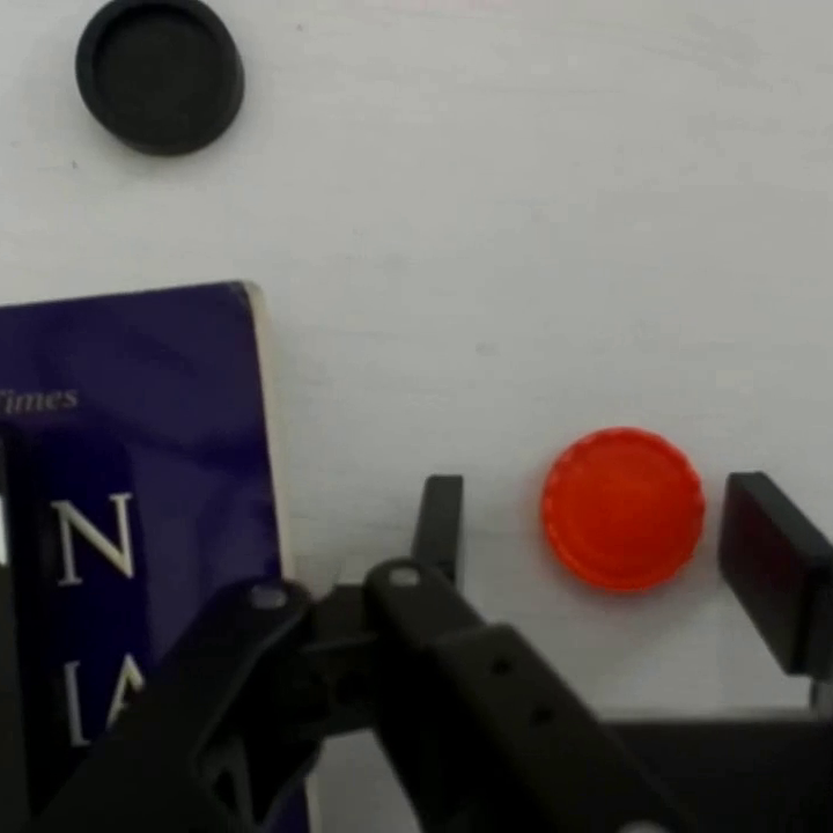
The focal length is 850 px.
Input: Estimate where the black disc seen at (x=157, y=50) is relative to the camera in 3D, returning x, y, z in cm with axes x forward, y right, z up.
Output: (16.9, -5.7, 7.4)
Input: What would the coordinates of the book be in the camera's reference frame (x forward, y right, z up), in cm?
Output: (14.0, -5.4, 0.7)
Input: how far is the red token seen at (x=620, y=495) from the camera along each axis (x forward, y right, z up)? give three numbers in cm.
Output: (16.6, 3.4, -1.4)
